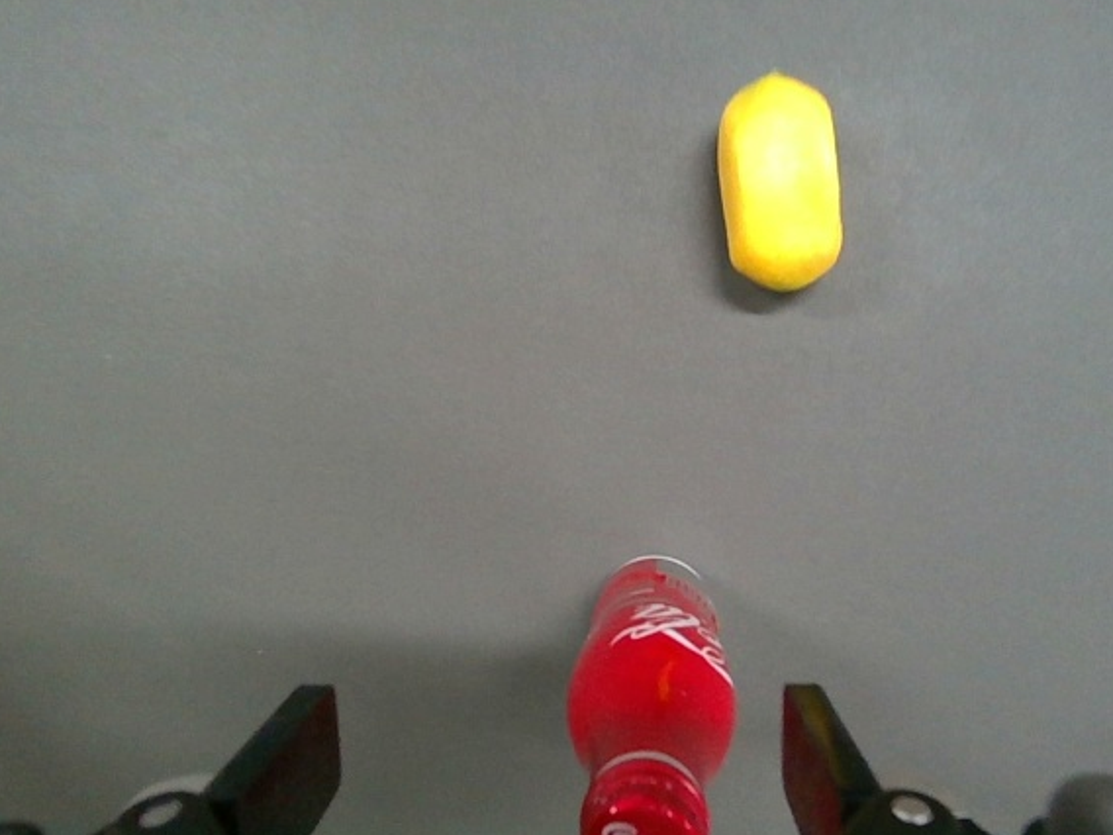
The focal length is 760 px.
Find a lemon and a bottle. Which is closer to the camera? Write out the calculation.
Lemon: pixel (774, 144), depth: about 28.6 cm
Bottle: pixel (653, 685), depth: about 20.2 cm
Comparison: 20.2 < 28.6
Closer: bottle
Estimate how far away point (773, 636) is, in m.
0.338
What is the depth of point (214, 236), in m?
0.342
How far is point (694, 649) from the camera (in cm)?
21.9
